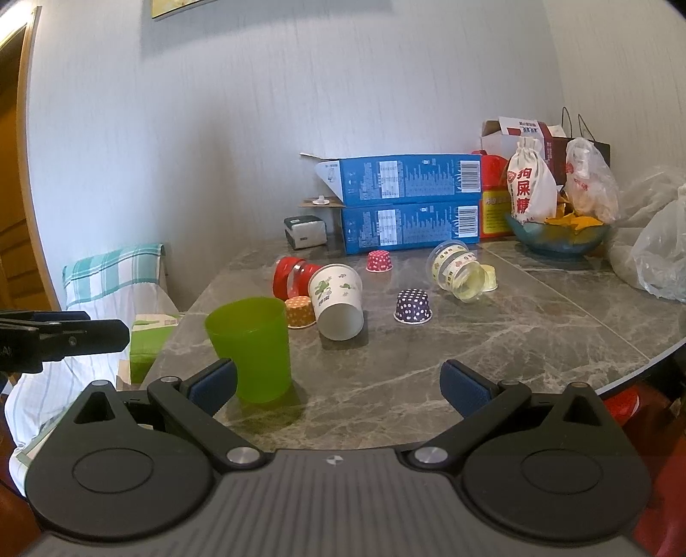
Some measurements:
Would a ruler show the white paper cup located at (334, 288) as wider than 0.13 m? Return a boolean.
false

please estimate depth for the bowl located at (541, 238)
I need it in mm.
505 mm

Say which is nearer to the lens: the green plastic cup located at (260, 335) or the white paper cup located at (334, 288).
the green plastic cup

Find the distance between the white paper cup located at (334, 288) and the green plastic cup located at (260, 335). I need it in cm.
13.5 cm

